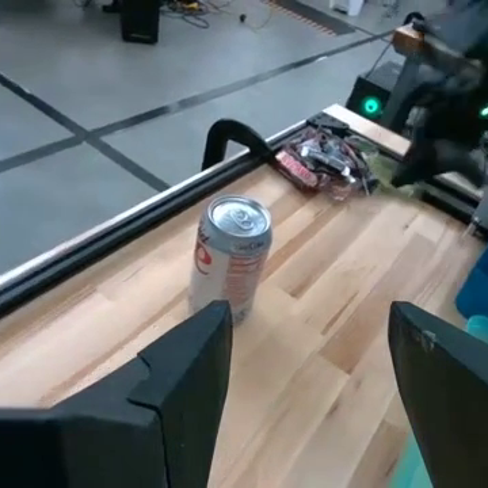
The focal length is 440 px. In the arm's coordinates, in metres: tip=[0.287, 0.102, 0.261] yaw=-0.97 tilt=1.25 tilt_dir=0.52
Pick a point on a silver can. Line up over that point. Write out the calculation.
Silver can: pixel (232, 251)
Where the gripper would land: below the picture
Offset right in the picture ≈ -0.011 m
Offset up in the picture ≈ 0.208 m
Picture right, in the arm's axes = (cos(yaw), sin(yaw)) = (cos(-0.97), sin(-0.97)) = (0.565, -0.825)
Picture up, in the arm's axes = (-sin(yaw), cos(yaw)) = (0.825, 0.565)
Move = offset right × picture right + offset up × picture up = -0.011 × (0.565, -0.825) + 0.208 × (0.825, 0.565) = (0.165, 0.127) m
Target = tip + move = (0.287, 0.102) + (0.165, 0.127) = (0.452, 0.229) m
Distance to move = √(0.165² + 0.127²) = 0.208 m
Lined up to begin with (within 0.02 m)? 0.208 ≥ 0.02, so no
